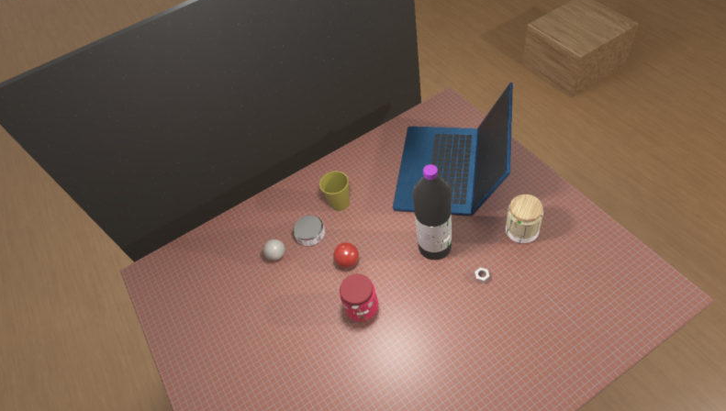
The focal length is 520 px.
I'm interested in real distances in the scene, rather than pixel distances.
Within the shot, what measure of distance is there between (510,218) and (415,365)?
42.9 cm

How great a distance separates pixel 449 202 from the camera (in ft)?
3.870

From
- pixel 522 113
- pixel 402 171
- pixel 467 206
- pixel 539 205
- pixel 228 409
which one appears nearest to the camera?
pixel 228 409

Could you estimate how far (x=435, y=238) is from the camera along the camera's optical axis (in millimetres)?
1260

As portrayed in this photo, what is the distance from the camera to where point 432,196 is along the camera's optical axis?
3.768 feet

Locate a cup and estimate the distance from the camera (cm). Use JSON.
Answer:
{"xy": [335, 185], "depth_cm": 148.5}

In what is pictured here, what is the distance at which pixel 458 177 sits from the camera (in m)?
1.481

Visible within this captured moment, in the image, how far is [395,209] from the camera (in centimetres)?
144.8

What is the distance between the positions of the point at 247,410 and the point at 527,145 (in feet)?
6.596

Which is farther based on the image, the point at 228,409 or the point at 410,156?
the point at 410,156

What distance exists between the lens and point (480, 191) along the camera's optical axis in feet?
4.525

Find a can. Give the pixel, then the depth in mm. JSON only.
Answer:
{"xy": [308, 230], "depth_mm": 1415}

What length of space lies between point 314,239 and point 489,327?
0.510 meters

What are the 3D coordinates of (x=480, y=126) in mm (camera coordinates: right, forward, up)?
(356, 1561, 241)

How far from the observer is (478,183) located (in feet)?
4.632

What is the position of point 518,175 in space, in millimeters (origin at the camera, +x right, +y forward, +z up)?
(443, 1470, 85)

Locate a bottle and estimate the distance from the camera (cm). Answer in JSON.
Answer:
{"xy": [432, 215], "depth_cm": 118.3}

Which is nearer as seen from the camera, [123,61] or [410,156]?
[123,61]

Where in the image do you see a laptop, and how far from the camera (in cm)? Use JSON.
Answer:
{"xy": [460, 159], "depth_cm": 152.0}

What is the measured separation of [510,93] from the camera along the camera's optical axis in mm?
1398

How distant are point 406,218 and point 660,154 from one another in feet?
5.697
